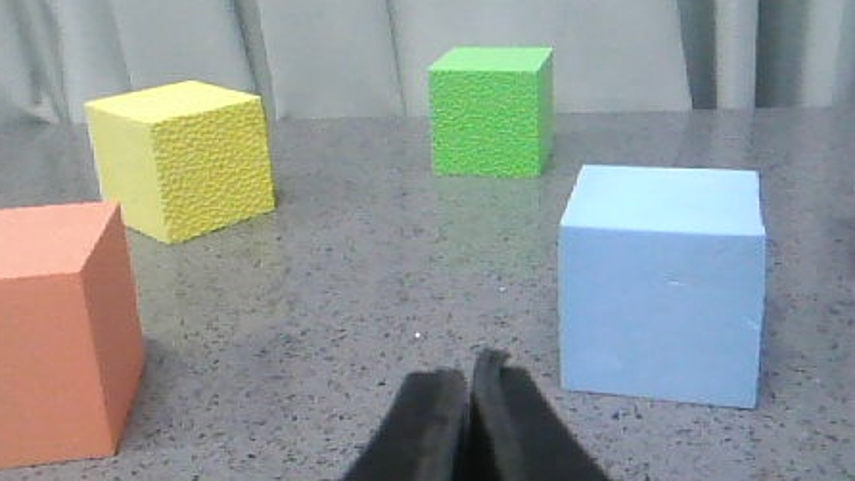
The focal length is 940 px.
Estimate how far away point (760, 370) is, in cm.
32.0
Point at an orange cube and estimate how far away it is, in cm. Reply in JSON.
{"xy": [0, 334], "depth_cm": 26.7}
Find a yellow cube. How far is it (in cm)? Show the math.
Location: (183, 158)
Opposite edges: (99, 178), (266, 144)
Apparent size = sqrt((266 - 99)^2 + (178 - 144)^2) = 170 px
Real size: about 8.4 cm
Depth = focal length * real size / apparent size = 940 * 8.4 / 170 = 46.4 cm
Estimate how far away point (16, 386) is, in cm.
27.4
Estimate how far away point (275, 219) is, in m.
0.472
